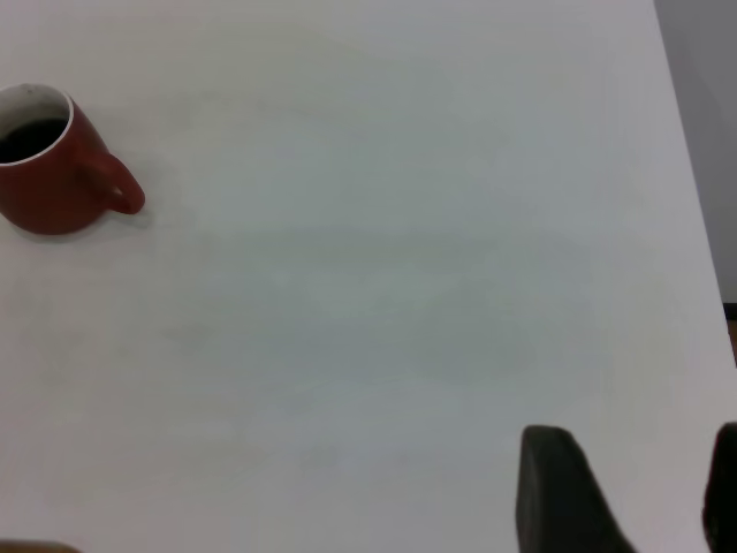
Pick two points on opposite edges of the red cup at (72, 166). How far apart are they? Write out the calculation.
Actual size ~ 10.3 cm
Opposite edges: (72, 100), (72, 230)
Apparent size = 230 - 100 = 130 px
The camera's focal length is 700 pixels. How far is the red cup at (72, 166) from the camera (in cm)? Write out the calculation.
Distance = focal length * actual size / apparent size = 700 * 10.3 / 130 = 55.5 cm
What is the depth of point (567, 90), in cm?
63.7
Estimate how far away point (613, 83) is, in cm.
64.3
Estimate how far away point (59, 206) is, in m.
0.532
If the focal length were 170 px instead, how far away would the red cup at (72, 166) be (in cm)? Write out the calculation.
Distance = focal length * actual size / apparent size = 170 * 10.3 / 130 = 13.5 cm
